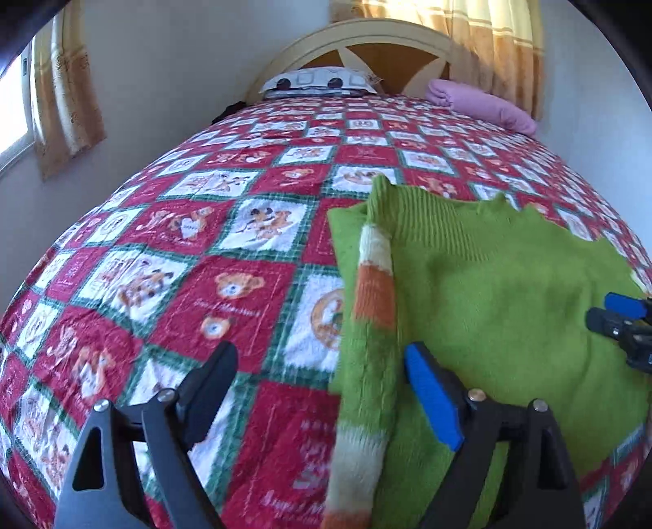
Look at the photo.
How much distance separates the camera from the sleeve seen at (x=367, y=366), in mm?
108 mm
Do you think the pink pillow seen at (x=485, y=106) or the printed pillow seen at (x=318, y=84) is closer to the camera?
The pink pillow
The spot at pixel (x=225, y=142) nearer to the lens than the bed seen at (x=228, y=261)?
No
